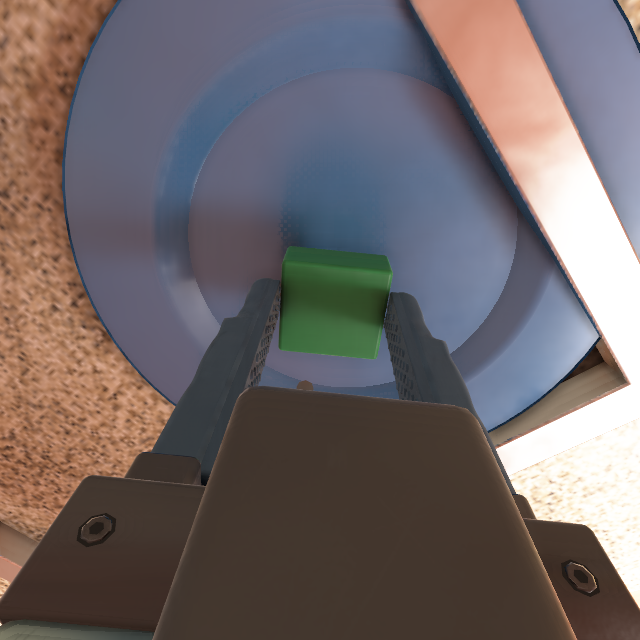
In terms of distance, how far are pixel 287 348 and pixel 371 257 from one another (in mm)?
55

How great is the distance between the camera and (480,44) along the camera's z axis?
0.483ft

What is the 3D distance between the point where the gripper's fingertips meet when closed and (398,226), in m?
0.060

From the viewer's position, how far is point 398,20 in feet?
0.494

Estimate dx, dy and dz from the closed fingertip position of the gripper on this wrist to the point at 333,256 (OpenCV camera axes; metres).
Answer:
(0.000, -0.020, 0.000)

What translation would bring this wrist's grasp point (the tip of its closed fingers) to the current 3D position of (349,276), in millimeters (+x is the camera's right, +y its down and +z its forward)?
(6, -11, -8)

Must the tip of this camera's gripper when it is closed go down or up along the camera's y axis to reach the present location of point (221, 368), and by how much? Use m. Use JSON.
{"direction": "down", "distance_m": 0.020}

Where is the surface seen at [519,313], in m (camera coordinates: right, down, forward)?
(0.107, -0.003, 0.210)

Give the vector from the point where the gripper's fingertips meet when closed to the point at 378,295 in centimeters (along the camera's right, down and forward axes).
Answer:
(1.9, -0.3, -0.5)

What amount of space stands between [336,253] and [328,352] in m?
0.045

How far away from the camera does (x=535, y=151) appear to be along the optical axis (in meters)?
0.164

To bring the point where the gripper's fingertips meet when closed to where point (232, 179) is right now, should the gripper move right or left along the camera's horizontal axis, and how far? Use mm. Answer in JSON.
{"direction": "left", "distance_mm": 48}

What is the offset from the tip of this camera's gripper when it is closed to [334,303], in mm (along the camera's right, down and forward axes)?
(0, 0, -2)

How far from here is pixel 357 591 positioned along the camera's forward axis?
0.098 feet

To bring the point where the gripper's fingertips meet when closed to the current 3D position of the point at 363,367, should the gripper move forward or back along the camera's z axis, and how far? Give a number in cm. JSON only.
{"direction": "forward", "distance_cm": 7.1}

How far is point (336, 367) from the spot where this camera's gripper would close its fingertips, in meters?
0.081

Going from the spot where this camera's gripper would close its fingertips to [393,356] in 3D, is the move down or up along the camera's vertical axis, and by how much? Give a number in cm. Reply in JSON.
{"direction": "down", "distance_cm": 2.1}

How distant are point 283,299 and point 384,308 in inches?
1.70

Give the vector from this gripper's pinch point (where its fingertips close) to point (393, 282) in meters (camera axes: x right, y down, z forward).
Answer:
(0.034, -0.013, 0.044)

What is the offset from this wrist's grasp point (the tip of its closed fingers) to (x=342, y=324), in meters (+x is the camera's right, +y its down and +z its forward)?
(0.004, 0.009, 0.003)
